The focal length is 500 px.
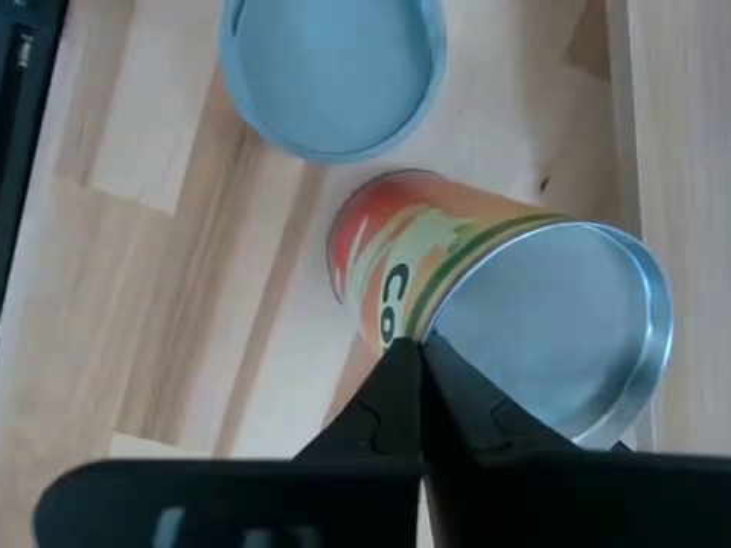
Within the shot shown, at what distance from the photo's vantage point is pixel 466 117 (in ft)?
0.641

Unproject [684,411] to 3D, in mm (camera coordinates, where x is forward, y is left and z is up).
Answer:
(188, -122, -53)

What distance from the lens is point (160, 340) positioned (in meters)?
0.196

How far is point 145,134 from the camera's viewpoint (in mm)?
180

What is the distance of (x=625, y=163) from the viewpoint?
6.73 inches

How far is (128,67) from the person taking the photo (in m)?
0.174

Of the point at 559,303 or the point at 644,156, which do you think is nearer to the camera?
the point at 559,303

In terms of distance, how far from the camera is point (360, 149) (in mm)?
142

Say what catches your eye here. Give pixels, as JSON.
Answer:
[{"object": "corn can", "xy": [387, 267]}]

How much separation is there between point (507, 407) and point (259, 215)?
0.459 feet

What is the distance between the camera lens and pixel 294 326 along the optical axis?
7.95 inches

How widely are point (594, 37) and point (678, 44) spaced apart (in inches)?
1.73

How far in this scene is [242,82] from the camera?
0.429ft

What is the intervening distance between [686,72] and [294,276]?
0.152 m

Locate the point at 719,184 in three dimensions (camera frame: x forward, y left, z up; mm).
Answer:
(169, -121, 30)

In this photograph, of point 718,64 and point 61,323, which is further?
point 61,323

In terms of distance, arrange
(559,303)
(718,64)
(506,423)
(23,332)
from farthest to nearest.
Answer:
(23,332)
(718,64)
(559,303)
(506,423)

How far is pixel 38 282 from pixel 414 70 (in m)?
0.156
